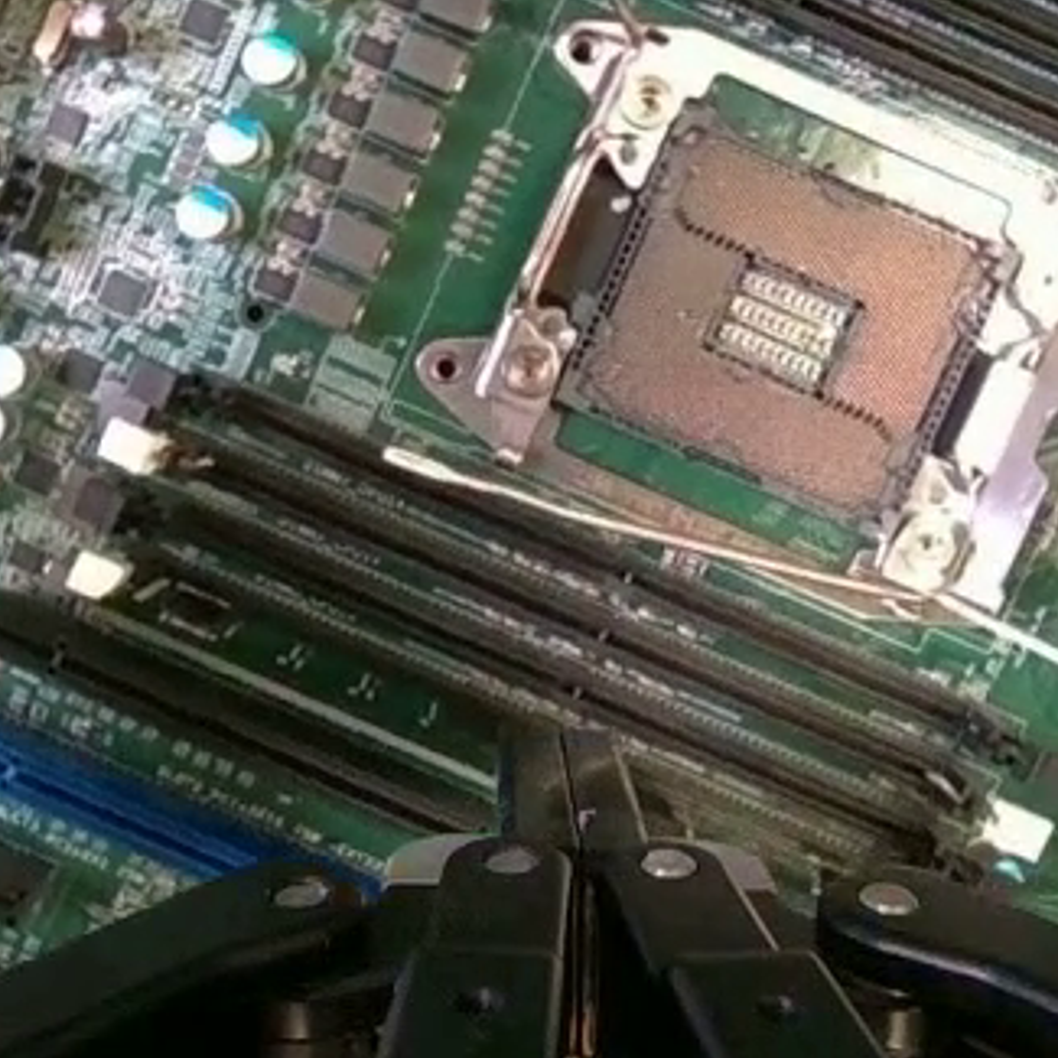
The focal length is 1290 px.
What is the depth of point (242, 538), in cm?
20.7
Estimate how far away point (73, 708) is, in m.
0.216
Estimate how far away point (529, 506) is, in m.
0.209
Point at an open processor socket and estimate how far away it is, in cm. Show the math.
Position in the image: (776, 307)
Opposite edges: (620, 246), (947, 405)
Size in pixels = sqrt((947 - 620)**2 + (405 - 246)**2) = 364 px
Real size ~ 5.9 cm
Distance from the camera = focal length * real size / size in pixels = 1290 * 5.9 / 364 = 20.9 cm
